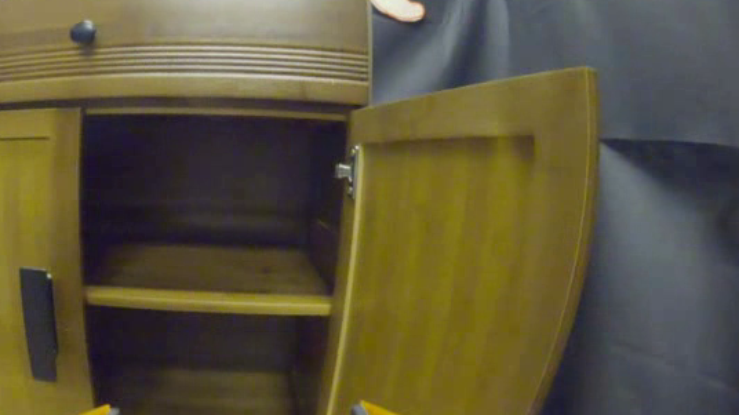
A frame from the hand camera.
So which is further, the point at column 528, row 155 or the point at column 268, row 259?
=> I'd go with the point at column 268, row 259.
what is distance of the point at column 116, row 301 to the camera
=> The camera is 390 mm from the point at column 116, row 301.
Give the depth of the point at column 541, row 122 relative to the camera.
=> That's 212 mm.
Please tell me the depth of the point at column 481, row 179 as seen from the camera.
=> Maybe 264 mm.
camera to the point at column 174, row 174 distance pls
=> Roughly 694 mm from the viewpoint.
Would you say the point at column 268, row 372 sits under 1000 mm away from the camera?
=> yes
